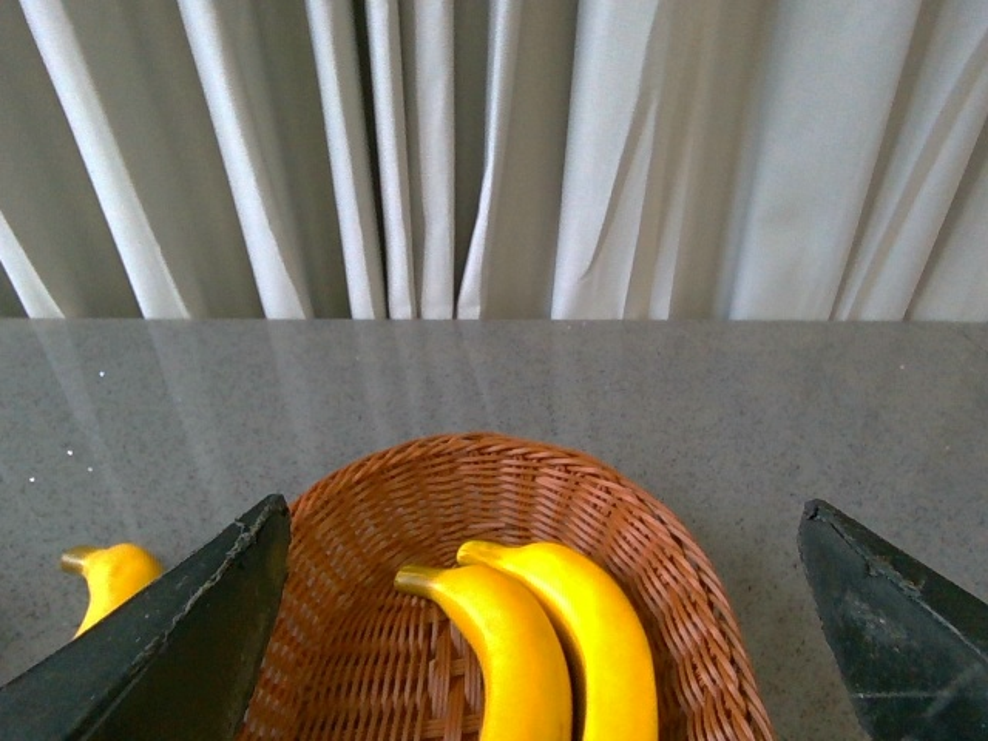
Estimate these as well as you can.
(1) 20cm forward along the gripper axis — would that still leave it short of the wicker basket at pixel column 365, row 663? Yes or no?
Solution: no
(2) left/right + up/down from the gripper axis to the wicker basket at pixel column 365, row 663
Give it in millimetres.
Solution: It's 75mm to the left and 218mm down in the gripper's frame.
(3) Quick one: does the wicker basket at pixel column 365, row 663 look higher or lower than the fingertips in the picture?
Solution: The wicker basket at pixel column 365, row 663 is lower in the picture.
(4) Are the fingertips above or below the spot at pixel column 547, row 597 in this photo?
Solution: In the photo, the fingertips are above the spot at pixel column 547, row 597.
